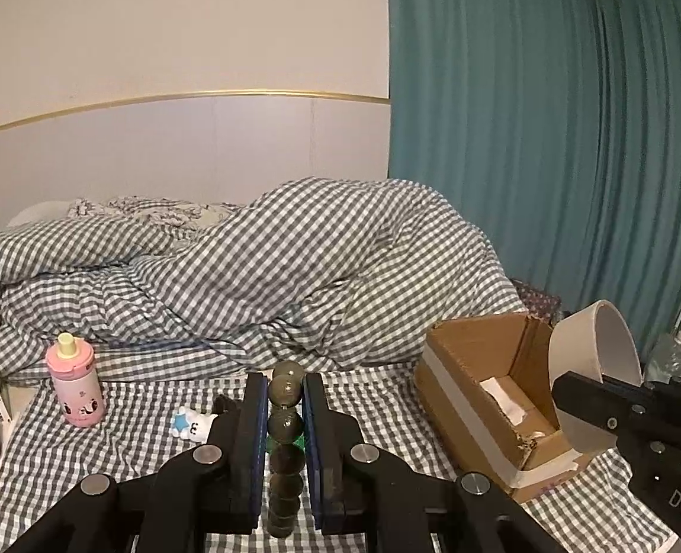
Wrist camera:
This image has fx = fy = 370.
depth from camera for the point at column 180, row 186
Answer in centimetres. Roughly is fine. Approximately 130 cm.
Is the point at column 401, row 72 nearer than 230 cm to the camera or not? yes
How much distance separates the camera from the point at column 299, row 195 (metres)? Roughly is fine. It's about 0.65 m away.
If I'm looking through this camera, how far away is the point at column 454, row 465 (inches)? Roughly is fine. It's 18 in away.
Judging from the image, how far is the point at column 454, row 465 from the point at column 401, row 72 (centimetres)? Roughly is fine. approx 148 cm
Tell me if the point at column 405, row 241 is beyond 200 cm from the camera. no
